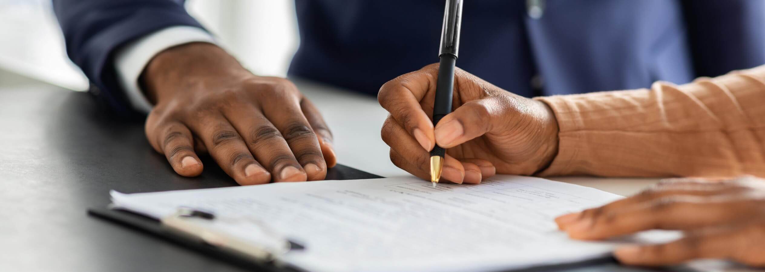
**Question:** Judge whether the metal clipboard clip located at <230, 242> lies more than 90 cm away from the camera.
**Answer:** no

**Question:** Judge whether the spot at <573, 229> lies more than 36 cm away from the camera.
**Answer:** yes

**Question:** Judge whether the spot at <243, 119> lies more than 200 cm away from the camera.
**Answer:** no

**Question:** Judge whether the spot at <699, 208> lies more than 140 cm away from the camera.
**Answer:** no

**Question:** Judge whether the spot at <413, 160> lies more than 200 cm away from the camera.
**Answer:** no

